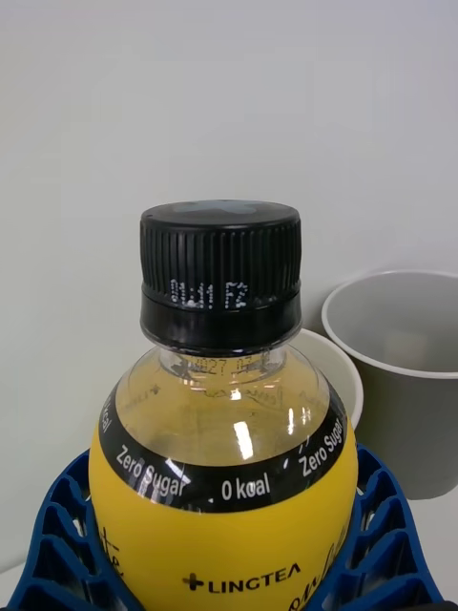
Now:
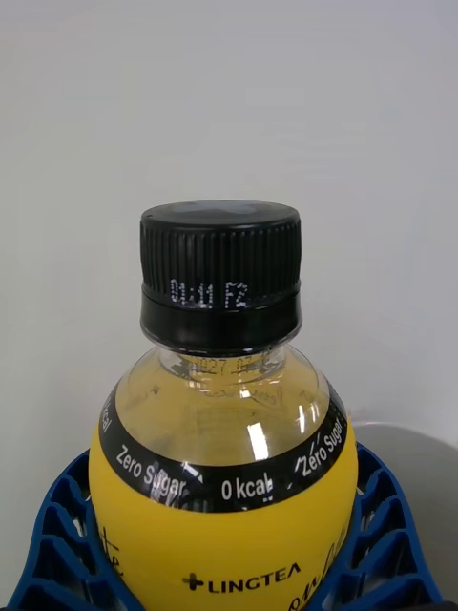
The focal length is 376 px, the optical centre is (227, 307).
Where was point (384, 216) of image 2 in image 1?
[390, 84]
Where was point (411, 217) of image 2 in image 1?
[417, 84]
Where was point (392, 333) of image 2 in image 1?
[412, 192]
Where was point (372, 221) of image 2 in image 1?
[380, 89]
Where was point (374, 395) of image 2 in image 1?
[402, 250]
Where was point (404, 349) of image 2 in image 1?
[426, 208]
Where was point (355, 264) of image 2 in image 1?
[369, 127]
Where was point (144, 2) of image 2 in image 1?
out of view
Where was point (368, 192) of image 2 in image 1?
[374, 65]
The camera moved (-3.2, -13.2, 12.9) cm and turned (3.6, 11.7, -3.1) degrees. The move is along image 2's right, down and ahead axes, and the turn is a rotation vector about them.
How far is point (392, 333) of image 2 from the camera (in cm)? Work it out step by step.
Same point in image 1: (412, 192)
Lens distortion: small
Without the rotation = (412, 192) rotated by (-3.6, -11.7, 3.1) degrees = (327, 232)
Parallax in y = 232 − 333 = -101 px
Pixels from centre = 232 − 307 = -75 px
Depth = (focal length × move down − pixels from centre × move ahead) / parallax = (376 × (-13.2) − (-75) × 12.9) / (-101) = (-4963.2 − (-967.5)) / (-101) = -3995.7 / (-101) = 39.6 cm
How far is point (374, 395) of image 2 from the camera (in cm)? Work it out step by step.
Same point in image 1: (402, 250)
Lens distortion: small
Without the rotation = (402, 250) rotated by (-3.6, -11.7, 3.1) degrees = (317, 284)
Parallax in y = 284 − 395 = -111 px
Pixels from centre = 284 − 307 = -23 px
Depth = (focal length × move down − pixels from centre × move ahead) / parallax = (376 × (-13.2) − (-23) × 12.9) / (-111) = (-4963.2 − (-296.7)) / (-111) = -4666.5 / (-111) = 42.0 cm
